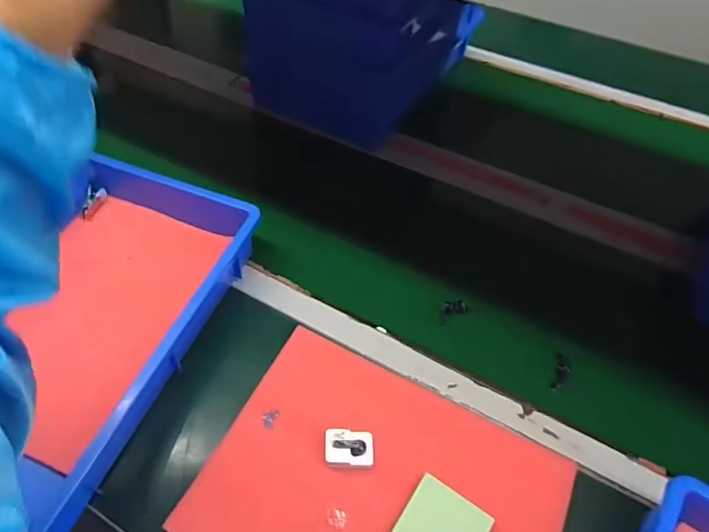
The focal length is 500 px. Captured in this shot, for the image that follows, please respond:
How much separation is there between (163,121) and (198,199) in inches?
18.26

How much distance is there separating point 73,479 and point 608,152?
3.964ft

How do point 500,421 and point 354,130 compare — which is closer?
point 500,421

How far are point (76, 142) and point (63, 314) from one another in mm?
359

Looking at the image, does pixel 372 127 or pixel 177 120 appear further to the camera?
pixel 177 120

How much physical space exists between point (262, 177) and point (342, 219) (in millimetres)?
198

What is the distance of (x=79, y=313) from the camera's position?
0.57 m

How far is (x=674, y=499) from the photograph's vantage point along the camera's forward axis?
464mm

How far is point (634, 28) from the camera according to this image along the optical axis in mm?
322

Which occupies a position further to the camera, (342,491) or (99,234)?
(99,234)

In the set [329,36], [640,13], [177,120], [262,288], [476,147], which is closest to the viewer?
[640,13]

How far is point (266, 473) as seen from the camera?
1.678ft

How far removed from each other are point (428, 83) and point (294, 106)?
0.26m

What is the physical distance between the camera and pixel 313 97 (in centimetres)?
90.3

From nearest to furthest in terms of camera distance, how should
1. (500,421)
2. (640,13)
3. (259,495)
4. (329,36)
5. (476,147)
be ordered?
(640,13)
(259,495)
(500,421)
(329,36)
(476,147)

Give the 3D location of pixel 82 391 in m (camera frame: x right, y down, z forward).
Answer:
(-0.314, 0.145, 0.551)

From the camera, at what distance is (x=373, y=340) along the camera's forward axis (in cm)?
62.7

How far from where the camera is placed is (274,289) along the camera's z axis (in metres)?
0.66

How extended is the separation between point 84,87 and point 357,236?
2.876 feet

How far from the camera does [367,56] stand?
33.99 inches

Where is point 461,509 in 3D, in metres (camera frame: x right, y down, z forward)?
(0.104, 0.240, 0.495)

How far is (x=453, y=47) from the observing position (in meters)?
0.96

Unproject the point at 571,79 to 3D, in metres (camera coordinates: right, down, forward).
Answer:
(0.441, -0.381, 1.076)
